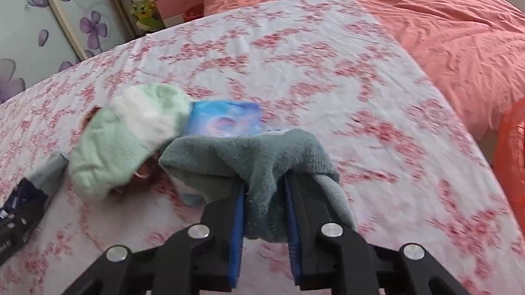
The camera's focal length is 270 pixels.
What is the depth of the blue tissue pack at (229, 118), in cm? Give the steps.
True size ~ 5.4 cm
Endpoints: (188, 118), (262, 118)
Size in pixels = 262 - 188 = 74 px
Distance from the camera = focal length * true size / size in pixels = 270 * 5.4 / 74 = 19.7 cm
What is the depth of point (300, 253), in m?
0.07
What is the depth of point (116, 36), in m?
1.90
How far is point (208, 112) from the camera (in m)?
0.19
